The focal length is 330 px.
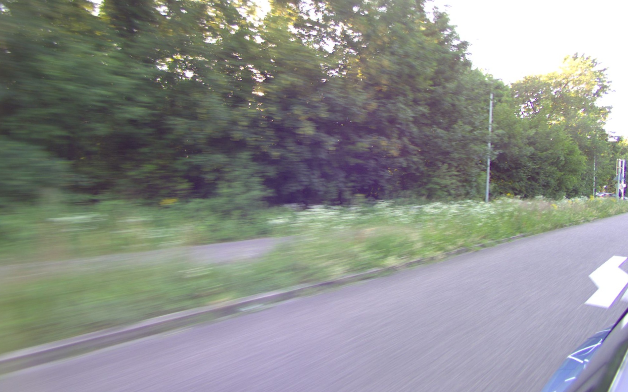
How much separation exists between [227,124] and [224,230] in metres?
3.68

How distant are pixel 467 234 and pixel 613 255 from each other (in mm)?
3201

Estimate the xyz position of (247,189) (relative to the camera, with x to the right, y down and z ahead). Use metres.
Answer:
(-2.34, -0.23, 11.72)

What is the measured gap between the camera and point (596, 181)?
44.1 m

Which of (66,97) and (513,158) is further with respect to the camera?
(513,158)

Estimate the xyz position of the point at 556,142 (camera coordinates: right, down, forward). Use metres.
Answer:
(23.24, -4.98, 32.21)

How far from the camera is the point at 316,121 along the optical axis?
43.6ft

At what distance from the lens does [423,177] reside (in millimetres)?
18784

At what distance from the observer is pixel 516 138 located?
86.1 ft

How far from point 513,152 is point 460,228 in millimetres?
21528

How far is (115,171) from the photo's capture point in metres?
11.3

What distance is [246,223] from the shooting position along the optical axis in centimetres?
1088

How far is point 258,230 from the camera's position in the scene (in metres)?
10.1

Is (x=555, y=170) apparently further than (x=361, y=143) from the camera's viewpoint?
Yes

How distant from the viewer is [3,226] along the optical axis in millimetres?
6630

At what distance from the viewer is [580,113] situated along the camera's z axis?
131 feet

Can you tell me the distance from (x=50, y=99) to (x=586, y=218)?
24227mm

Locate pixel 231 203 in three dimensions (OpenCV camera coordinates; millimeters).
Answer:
(-2683, 223, 10820)

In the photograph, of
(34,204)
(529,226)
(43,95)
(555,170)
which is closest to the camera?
(34,204)

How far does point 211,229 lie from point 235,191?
1361mm

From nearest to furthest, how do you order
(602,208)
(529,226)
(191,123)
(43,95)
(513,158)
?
(43,95) → (191,123) → (529,226) → (602,208) → (513,158)

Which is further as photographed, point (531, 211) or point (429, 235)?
point (531, 211)

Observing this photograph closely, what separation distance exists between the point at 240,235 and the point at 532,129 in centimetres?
2729
